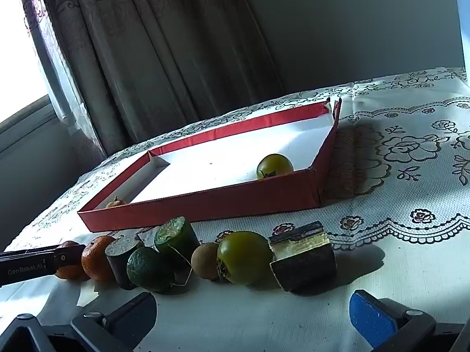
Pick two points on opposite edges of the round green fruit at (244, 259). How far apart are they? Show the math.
Actual span: about 3.3 cm
Opposite edges: (244, 231), (244, 284)
Apparent span = 284 - 231 = 53 px
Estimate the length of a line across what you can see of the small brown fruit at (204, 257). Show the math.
Actual span: about 2.4 cm
Opposite edges: (204, 243), (204, 279)
Apparent span = 279 - 243 = 36 px
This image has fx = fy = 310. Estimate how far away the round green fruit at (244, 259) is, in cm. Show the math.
Distance from the camera = focal length * actual span / apparent span = 310 * 3.3 / 53 = 19.3 cm
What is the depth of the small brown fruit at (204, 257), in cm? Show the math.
Distance from the camera = focal length * actual span / apparent span = 310 * 2.4 / 36 = 20.7 cm
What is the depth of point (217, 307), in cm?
19.0
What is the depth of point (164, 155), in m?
0.488
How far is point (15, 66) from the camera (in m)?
0.751
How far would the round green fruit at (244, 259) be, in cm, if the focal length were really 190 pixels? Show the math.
Distance from the camera = focal length * actual span / apparent span = 190 * 3.3 / 53 = 11.8 cm
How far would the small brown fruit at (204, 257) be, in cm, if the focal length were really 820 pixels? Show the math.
Distance from the camera = focal length * actual span / apparent span = 820 * 2.4 / 36 = 54.7 cm
